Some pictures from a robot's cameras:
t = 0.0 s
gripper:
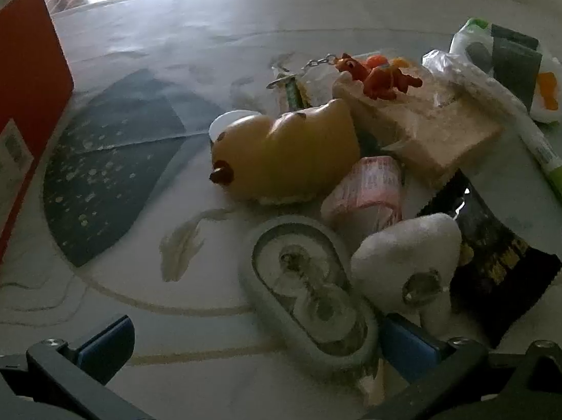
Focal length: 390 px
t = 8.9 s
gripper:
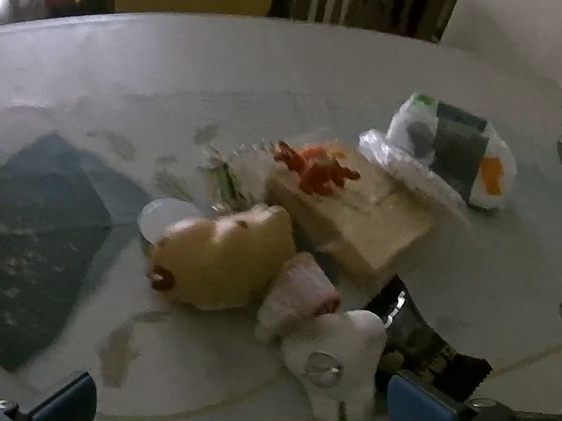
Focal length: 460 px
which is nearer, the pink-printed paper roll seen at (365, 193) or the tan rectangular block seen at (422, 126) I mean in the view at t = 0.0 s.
The pink-printed paper roll

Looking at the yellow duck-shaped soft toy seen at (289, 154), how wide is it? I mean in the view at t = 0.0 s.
1.7 inches

